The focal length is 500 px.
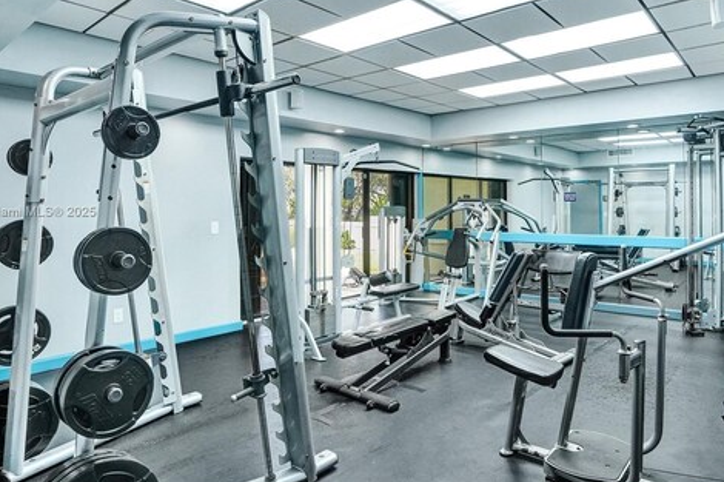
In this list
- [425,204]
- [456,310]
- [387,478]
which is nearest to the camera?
[387,478]

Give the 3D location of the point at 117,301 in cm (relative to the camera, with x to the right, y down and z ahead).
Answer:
(-215, 52, 459)

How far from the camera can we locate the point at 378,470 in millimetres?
2491

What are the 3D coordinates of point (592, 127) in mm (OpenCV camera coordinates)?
(2807, -1389, 5819)

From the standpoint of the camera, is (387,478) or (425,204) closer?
(387,478)

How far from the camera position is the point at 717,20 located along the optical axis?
2.45m

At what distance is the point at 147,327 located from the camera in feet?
15.8

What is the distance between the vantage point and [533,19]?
137 inches

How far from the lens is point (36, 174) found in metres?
2.39

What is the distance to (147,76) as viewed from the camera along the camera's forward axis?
432 cm

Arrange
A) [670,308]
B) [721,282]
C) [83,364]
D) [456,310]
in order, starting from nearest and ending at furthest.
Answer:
[83,364] → [456,310] → [721,282] → [670,308]

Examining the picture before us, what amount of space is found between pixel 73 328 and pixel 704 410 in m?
4.78

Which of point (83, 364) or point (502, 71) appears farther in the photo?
point (502, 71)

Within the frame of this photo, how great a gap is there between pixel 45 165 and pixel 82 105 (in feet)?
1.53

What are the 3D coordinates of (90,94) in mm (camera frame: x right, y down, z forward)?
(-1111, -605, 2082)

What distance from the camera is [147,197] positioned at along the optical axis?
2936 millimetres

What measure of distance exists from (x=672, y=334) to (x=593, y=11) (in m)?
3.36

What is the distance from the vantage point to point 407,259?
305 inches

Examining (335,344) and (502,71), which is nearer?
(335,344)

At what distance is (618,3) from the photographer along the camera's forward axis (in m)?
3.17

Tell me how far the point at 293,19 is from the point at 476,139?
410 cm

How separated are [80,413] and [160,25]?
1407 millimetres

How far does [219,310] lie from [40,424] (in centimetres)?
287
